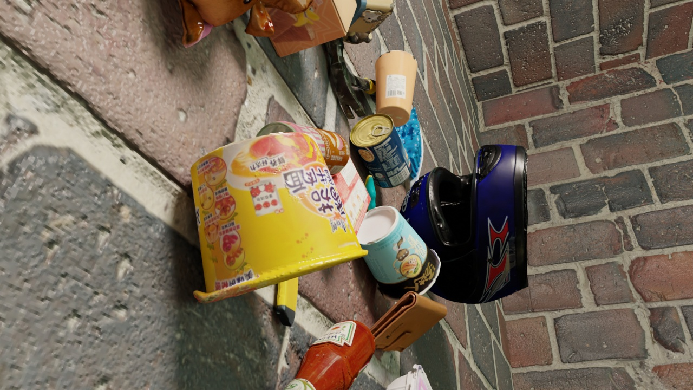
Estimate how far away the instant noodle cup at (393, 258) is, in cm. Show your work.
Edge pixels: (365, 214), (430, 287)
Actual span ≈ 15.0 cm
Span in pixels = √((430 − 365)² + (287 − 214)²) = 98 px
Focal length ≈ 500 px
Distance = focal length × actual span / span in pixels = 500 × 15.0 / 98 = 76.5 cm
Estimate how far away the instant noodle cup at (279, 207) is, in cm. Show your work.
Edge pixels: (195, 298), (367, 251)
Actual span ≈ 14.8 cm
Span in pixels = √((367 − 195)² + (298 − 251)²) = 178 px
Distance = focal length × actual span / span in pixels = 500 × 14.8 / 178 = 41.6 cm
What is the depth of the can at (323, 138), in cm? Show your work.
Edge pixels: (268, 123), (346, 164)
Actual span ≈ 10.3 cm
Span in pixels = √((346 − 268)² + (164 − 123)²) = 88 px
Distance = focal length × actual span / span in pixels = 500 × 10.3 / 88 = 58.5 cm
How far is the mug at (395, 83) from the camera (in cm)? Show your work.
Edge pixels: (395, 50), (395, 126)
Actual span ≈ 13.6 cm
Span in pixels = 126 − 50 = 76 px
Distance = focal length × actual span / span in pixels = 500 × 13.6 / 76 = 89.5 cm
